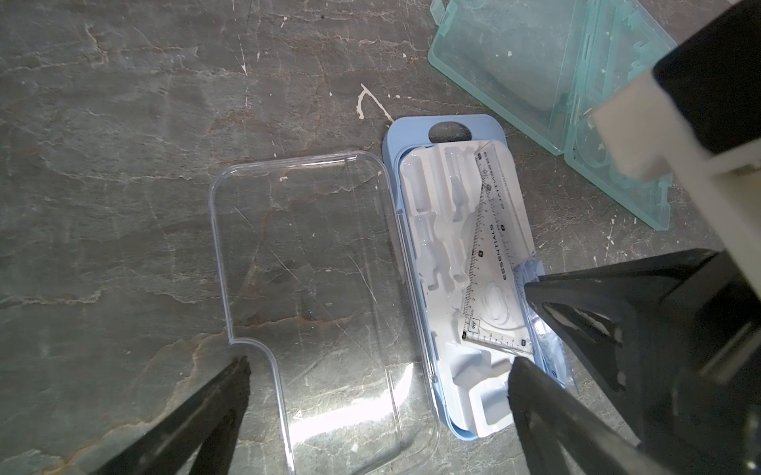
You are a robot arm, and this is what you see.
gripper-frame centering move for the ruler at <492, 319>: Right: 0.077 m and down: 0.046 m.
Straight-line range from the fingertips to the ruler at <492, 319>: 0.115 m.
